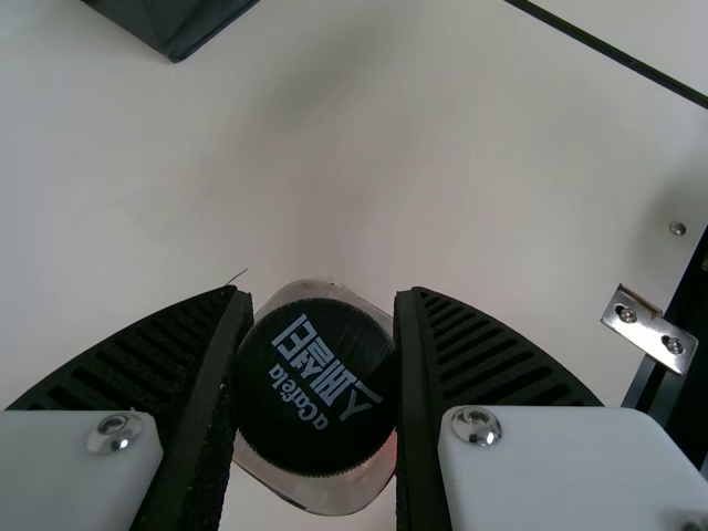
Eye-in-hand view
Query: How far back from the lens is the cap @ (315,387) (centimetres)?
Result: Roughly 9.6 cm from the viewpoint.
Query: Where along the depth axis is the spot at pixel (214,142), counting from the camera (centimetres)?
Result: I'd say 36.4 cm.
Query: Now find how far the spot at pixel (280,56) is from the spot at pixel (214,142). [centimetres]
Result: It comes to 11.0 cm.
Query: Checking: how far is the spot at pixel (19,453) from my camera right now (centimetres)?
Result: Somewhere near 6.4 cm.
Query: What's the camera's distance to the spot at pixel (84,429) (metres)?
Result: It's roughly 0.067 m from the lens.
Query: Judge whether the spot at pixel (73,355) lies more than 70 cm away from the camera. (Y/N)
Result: N
